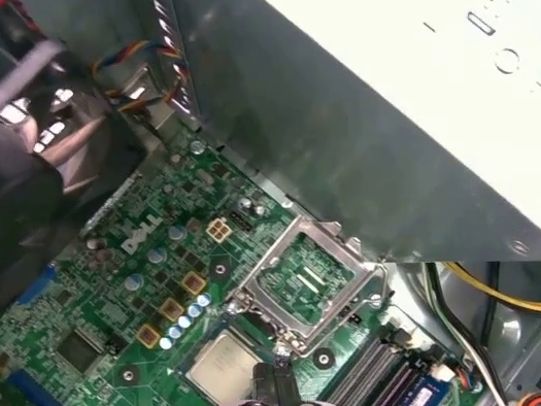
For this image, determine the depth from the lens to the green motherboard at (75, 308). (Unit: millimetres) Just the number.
214
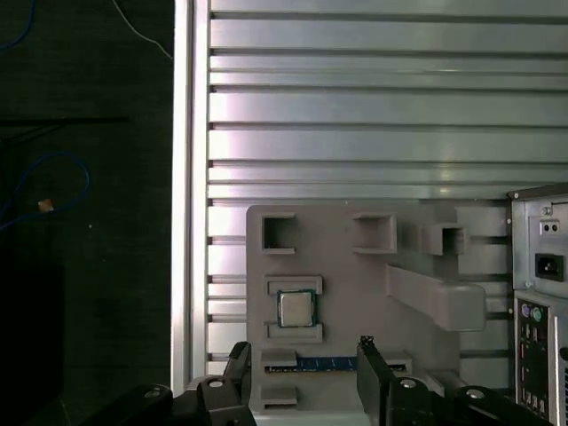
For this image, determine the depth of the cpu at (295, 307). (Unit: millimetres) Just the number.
341
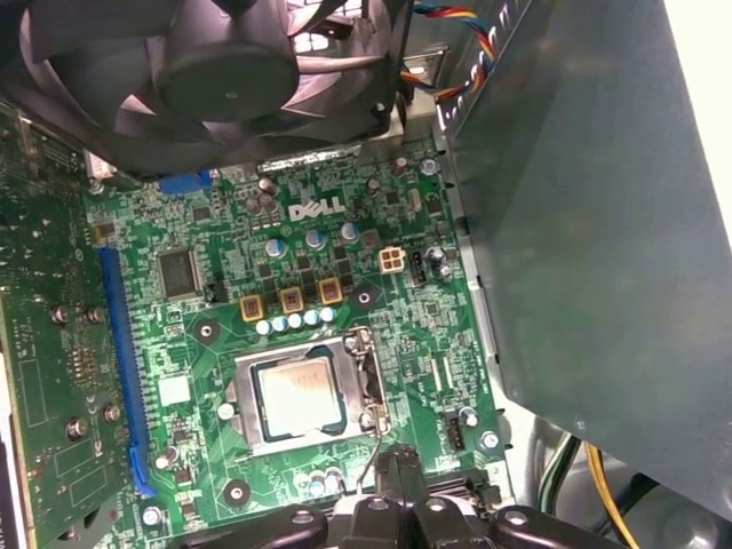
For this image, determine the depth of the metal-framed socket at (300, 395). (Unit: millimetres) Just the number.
202
